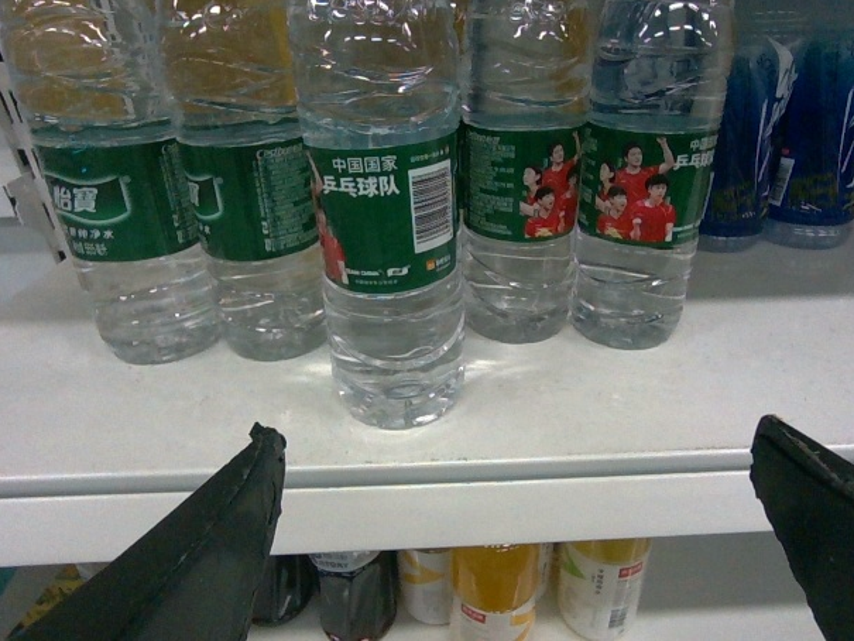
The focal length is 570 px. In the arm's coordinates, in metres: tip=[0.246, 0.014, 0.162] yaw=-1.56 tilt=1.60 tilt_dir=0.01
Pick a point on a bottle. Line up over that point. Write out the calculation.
Bottle: pixel (78, 37)
Going straight down, the gripper lands: below the image
Offset right in the image ≈ -0.167 m
Offset up in the image ≈ 0.175 m
Image right, in the arm's axes = (cos(yaw), sin(yaw)) = (cos(-1.56), sin(-1.56)) = (0.011, -1.000)
Image up, in the arm's axes = (-sin(yaw), cos(yaw)) = (1.000, 0.011)
Move = offset right × image right + offset up × image up = -0.167 × (0.011, -1.000) + 0.175 × (1.000, 0.011) = (0.173, 0.169) m
New position = tip + move = (0.246, 0.014) + (0.173, 0.169) = (0.419, 0.183) m
Distance to move = √(0.173² + 0.169²) = 0.242 m
Already lined up (within 0.02 m)? 0.242 ≥ 0.02, so no
